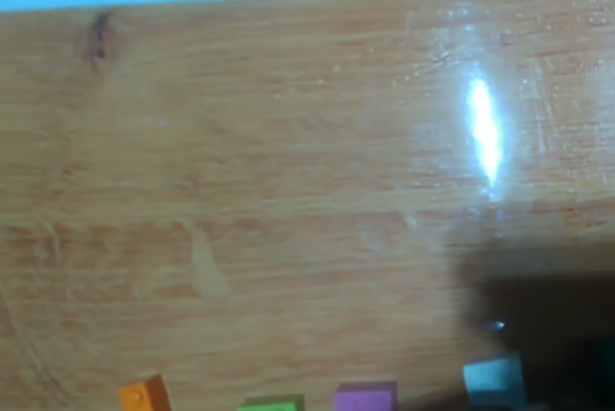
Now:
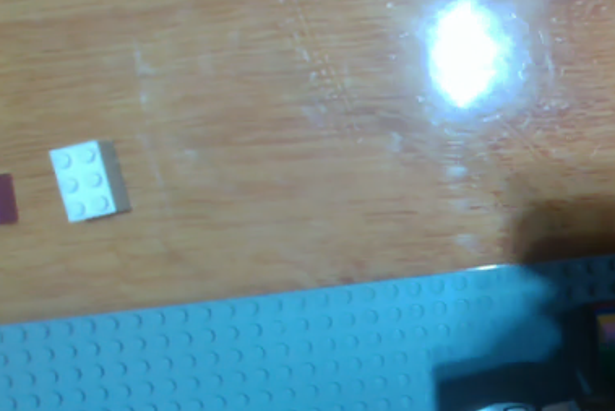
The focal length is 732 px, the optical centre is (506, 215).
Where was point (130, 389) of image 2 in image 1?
out of view
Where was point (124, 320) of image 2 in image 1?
out of view
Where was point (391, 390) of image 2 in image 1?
out of view
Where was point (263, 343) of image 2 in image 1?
out of view
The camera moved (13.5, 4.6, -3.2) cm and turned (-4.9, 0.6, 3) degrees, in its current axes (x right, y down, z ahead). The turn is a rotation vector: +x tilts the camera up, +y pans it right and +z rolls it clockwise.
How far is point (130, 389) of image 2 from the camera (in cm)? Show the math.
In image 1: out of view, so can't triangulate
Depth by eye: about 25.5 cm
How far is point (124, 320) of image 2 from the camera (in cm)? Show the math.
In image 1: out of view, so can't triangulate
Depth by eye: about 25.3 cm
